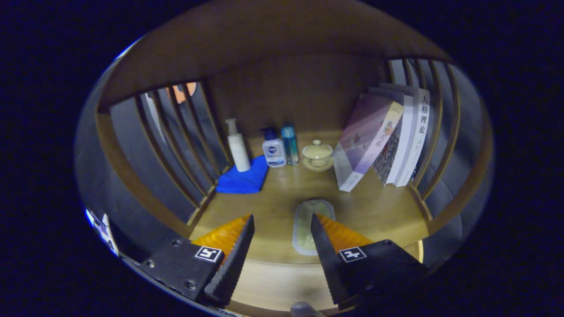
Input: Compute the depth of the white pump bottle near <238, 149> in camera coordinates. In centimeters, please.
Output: Around 39.1 cm.
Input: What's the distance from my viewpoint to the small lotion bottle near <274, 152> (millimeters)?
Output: Around 391 mm.
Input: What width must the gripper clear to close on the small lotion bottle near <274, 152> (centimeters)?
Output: Around 6.1 cm.
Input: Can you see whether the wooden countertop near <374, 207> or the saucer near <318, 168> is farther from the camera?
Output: The saucer.
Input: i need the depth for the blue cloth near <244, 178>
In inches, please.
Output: Around 14.5 in.
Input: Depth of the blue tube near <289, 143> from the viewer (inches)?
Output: Around 15.0 in.
